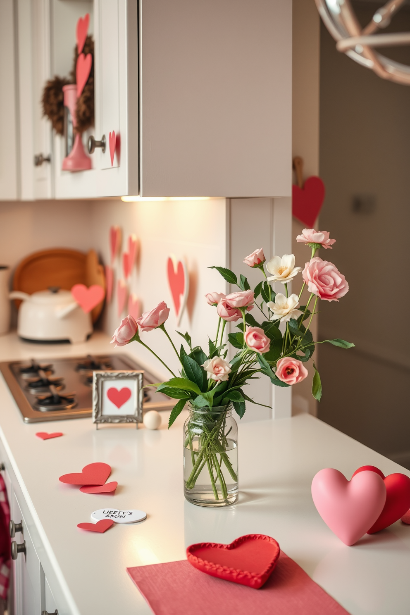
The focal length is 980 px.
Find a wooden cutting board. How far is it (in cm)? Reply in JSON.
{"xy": [60, 272], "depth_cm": 337.8}
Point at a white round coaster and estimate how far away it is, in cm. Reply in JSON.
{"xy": [118, 515], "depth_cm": 166.2}
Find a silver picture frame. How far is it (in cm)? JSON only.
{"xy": [121, 381], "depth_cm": 210.5}
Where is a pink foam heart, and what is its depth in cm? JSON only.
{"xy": [349, 501], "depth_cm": 156.3}
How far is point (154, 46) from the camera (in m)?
1.87
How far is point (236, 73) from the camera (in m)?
1.97
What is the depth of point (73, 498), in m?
1.74
